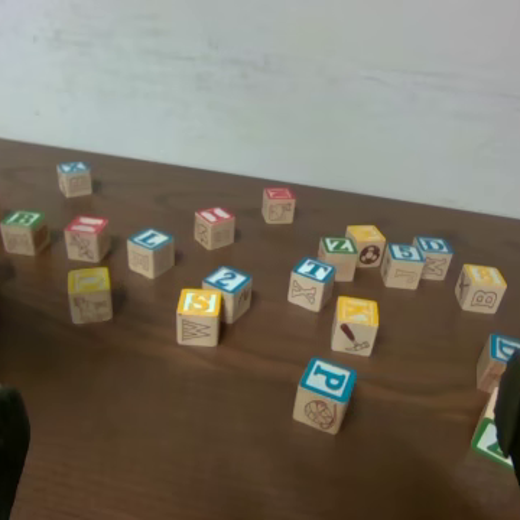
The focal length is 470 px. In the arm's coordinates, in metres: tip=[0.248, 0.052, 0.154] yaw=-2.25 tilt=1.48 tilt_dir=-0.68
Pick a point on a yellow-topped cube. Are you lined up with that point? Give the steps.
Yellow-topped cube: pixel (356, 327)
Where the gripper would land if lowered vertically: below the image
Error right in the image ≈ 0.076 m
Error up in the image ≈ 0.207 m
Image right, in the arm's axes = (cos(yaw), sin(yaw)) = (cos(-2.25), sin(-2.25)) = (-0.628, -0.778)
Image up, in the arm's axes = (-sin(yaw), cos(yaw)) = (0.778, -0.628)
Move = error right · image right + error up · image up = 0.076 · (-0.628, -0.778) + 0.207 · (0.778, -0.628) = (0.113, -0.189) m
New position = tip + move = (0.248, 0.052) + (0.113, -0.189) = (0.361, -0.137) m
Distance to move = √(0.113² + (-0.189)²) = 0.220 m
Lined up (within 0.02 m)? 0.220 ≥ 0.02, so no
